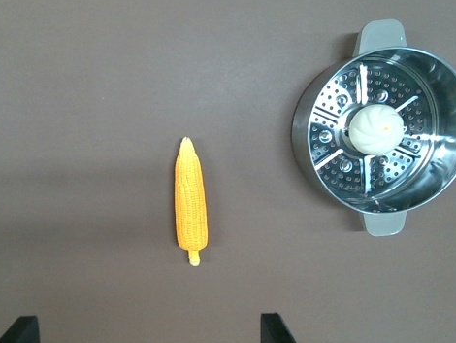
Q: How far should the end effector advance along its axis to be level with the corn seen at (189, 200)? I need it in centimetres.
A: Estimated 42.2 cm.
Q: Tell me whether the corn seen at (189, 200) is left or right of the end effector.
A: Right for the corn seen at (189, 200).
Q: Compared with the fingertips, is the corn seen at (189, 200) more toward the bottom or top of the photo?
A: The corn seen at (189, 200) is nearer the top of the photo than the fingertips.
